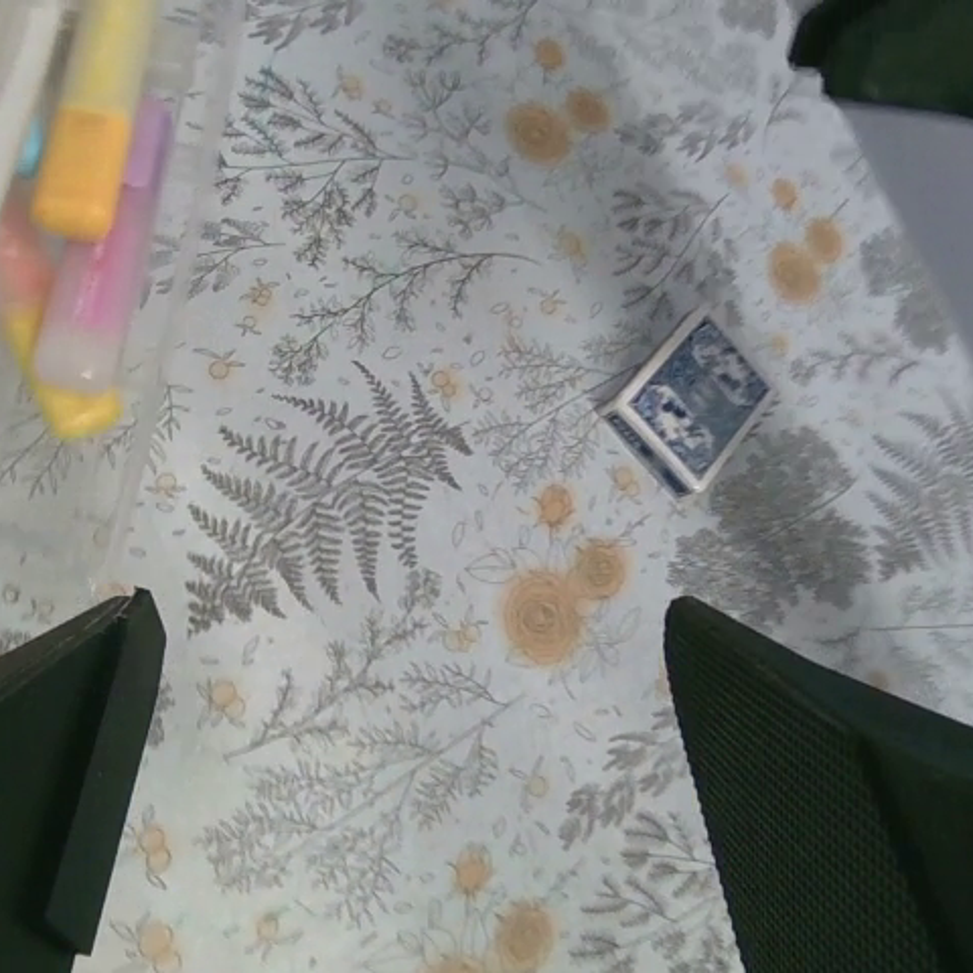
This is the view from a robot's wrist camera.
What forward advance puts the fingertips level with the yellow highlighter seen at (x=78, y=187), in cm?
roughly 15.3 cm

In this wrist-cam shot, is the purple highlighter seen at (x=102, y=268) on the left or the right side of the fingers?
left

Lateral shift needed to align the end effector with the yellow highlighter seen at (x=78, y=187), in cm?
left: 9.9 cm

How far ahead, along the approach direction, is the purple highlighter seen at (x=102, y=268) from the gripper fingers, in cm?
roughly 14.6 cm

